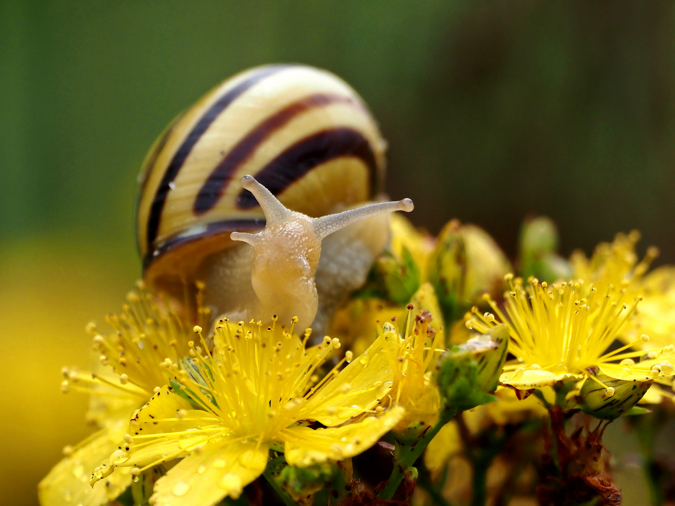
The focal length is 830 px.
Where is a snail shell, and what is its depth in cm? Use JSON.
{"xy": [281, 158], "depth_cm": 6.9}
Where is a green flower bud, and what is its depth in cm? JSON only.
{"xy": [465, 267], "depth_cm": 7.2}
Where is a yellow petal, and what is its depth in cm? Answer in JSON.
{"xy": [336, 440], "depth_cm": 5.2}
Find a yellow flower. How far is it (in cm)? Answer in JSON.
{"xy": [416, 369], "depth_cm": 5.5}
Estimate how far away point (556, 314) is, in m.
0.060
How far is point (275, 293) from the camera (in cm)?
6.2
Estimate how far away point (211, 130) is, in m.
0.068
